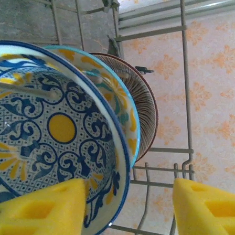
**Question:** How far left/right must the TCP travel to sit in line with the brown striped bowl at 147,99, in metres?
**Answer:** 0.016 m right

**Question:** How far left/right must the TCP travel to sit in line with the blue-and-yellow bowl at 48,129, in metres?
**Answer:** 0.061 m left

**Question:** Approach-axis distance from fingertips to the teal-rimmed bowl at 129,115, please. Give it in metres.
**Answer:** Approximately 0.058 m

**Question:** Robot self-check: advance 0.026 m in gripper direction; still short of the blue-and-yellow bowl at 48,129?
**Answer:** Yes

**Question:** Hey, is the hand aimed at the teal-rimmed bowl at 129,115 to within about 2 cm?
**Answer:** Yes

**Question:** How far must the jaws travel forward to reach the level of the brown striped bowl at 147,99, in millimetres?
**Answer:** Approximately 96 mm

